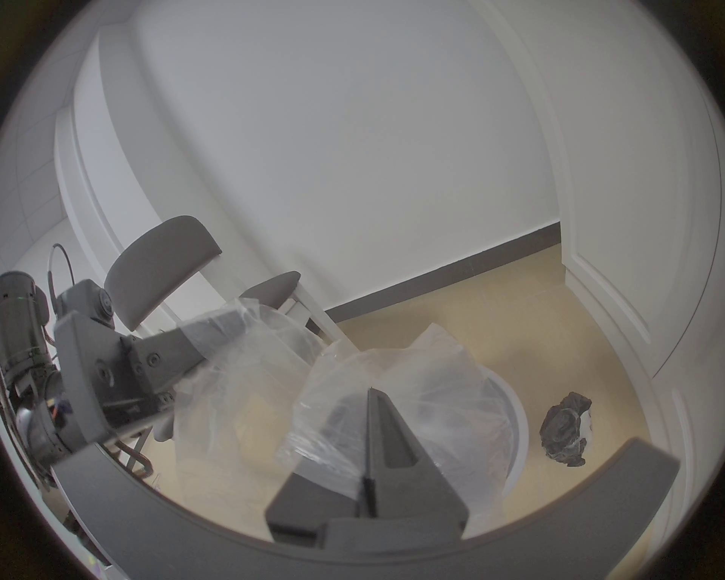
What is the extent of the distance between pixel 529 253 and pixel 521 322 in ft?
1.076

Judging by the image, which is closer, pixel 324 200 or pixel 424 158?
pixel 424 158

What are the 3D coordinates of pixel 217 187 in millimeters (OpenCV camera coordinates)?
(-632, -444, 653)

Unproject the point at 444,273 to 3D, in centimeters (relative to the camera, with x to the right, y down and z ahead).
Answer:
(31.7, -6.5, 72.9)

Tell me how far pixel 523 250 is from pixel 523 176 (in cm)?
27.2

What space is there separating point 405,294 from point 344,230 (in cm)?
36.5

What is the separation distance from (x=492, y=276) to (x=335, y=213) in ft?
2.060

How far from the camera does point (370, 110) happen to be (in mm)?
446

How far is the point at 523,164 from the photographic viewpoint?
437 millimetres

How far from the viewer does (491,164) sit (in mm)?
469

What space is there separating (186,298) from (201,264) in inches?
14.36

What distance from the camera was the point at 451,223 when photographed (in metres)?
0.611

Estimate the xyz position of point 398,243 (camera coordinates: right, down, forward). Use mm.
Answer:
(128, -171, 695)

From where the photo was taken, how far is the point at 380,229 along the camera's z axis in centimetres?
67.3

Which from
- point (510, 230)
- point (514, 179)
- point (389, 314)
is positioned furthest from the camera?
point (389, 314)

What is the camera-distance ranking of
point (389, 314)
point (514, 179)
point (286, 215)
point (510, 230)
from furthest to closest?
1. point (389, 314)
2. point (286, 215)
3. point (510, 230)
4. point (514, 179)

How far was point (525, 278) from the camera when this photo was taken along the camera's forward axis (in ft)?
1.805

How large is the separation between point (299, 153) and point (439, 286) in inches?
28.26

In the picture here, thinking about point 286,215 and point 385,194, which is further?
point 286,215

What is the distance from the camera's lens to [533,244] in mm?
575

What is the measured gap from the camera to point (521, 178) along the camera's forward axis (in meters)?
0.466

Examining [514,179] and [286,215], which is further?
[286,215]

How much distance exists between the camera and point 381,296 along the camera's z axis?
0.847 m
